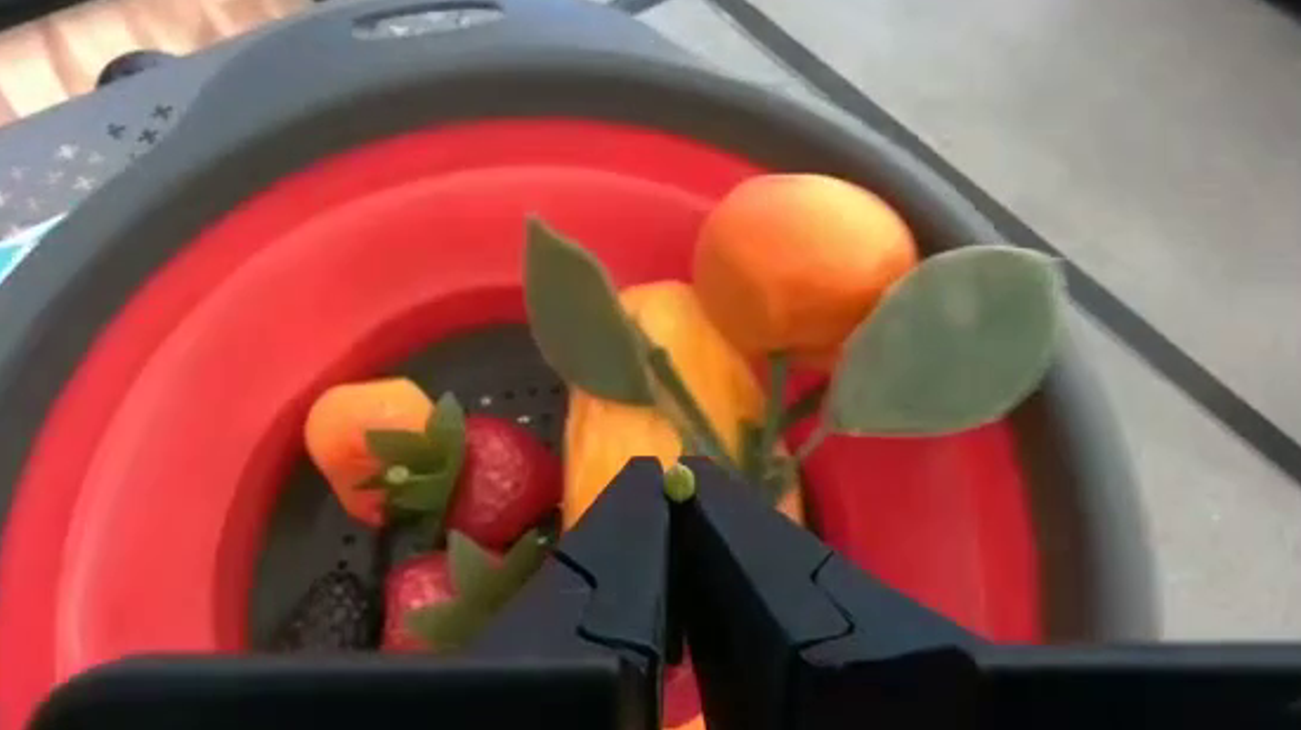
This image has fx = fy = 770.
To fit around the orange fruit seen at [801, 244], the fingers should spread three centimetres.
